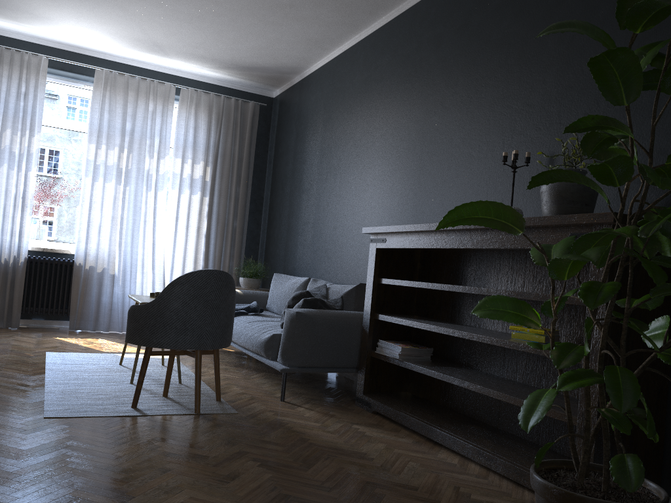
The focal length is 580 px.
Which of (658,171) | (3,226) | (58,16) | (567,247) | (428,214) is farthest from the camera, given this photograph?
(3,226)

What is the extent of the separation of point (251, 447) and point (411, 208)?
2162mm

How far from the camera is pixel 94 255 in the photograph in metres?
6.16

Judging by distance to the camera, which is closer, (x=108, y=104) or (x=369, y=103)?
(x=369, y=103)

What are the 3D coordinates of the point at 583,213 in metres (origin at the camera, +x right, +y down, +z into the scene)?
(1.07, -0.21, 2.51)

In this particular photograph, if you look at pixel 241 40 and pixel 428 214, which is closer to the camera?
pixel 428 214

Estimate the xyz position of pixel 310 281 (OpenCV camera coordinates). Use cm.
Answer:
(-21, 18, 489)

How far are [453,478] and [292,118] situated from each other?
4.85 meters

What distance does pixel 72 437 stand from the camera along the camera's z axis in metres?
2.63

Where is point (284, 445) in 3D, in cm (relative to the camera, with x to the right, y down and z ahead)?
(-25, 89, 281)

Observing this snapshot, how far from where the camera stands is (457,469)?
8.78 ft

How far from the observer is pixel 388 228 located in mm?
3562

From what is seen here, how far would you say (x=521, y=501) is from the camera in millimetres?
2350

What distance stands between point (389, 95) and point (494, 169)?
1514 mm

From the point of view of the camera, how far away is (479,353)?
11.0ft

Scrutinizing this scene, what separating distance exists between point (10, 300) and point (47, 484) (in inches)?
173

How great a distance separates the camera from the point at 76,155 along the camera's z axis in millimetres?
6422

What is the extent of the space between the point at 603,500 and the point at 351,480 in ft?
3.47

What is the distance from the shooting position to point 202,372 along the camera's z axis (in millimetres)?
4458

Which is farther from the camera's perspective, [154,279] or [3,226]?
[154,279]

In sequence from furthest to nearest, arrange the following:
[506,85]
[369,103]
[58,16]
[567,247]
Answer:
[58,16] → [369,103] → [506,85] → [567,247]

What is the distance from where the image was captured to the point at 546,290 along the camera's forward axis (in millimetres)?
2948

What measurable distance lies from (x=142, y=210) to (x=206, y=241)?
774 mm
